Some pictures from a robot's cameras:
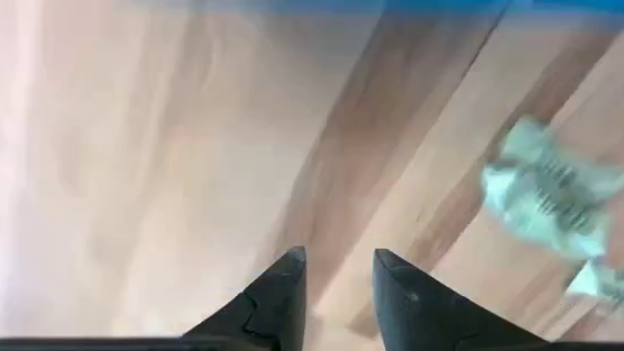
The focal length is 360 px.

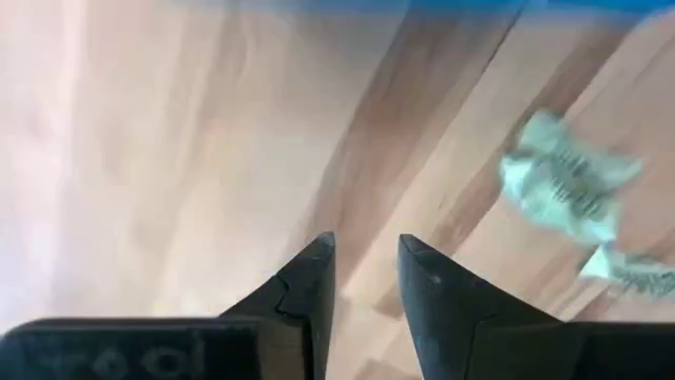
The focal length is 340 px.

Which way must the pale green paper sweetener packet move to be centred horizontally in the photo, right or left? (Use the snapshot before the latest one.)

left

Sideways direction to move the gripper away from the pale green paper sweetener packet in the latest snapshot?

left

